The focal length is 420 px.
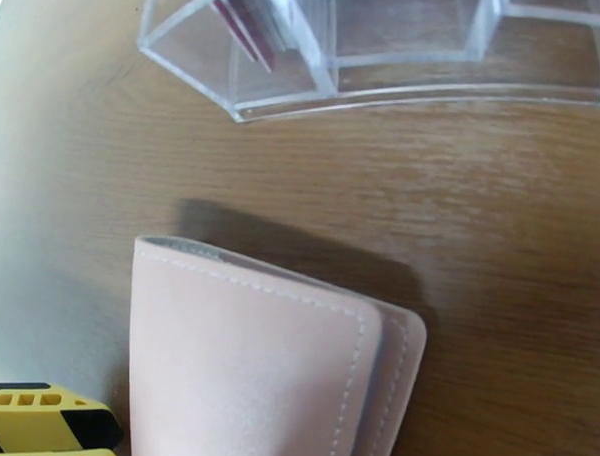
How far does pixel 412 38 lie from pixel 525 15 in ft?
0.09

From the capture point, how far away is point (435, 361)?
8.2cm

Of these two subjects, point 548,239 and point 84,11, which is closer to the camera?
point 548,239

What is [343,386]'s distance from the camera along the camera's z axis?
0.08 m

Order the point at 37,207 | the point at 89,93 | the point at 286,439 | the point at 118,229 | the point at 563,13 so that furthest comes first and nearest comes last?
the point at 37,207, the point at 89,93, the point at 118,229, the point at 286,439, the point at 563,13

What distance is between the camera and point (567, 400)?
66mm

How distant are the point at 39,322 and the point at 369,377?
0.20m

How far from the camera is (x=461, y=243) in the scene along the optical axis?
0.265 feet

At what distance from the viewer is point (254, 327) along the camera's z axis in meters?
0.09

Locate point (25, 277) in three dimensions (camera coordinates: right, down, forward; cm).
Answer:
(-16.7, 2.4, 21.2)

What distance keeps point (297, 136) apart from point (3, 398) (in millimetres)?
153

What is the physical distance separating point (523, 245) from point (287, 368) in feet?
0.18

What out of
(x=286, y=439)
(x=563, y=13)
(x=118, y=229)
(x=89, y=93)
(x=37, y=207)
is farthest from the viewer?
(x=37, y=207)

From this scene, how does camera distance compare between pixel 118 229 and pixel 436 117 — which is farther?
pixel 118 229

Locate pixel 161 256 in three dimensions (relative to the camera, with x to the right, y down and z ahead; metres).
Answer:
(-0.037, 0.007, 0.107)

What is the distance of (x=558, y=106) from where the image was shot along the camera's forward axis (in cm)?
6.9

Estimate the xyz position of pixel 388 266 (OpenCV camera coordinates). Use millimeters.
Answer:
(19, 8, 89)

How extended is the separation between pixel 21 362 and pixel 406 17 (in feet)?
0.95

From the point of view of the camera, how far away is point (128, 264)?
0.14 metres

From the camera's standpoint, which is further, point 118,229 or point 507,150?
point 118,229

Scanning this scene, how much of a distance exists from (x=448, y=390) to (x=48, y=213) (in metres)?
0.20

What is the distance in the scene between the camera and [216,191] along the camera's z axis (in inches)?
4.65

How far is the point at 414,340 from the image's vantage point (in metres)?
0.08
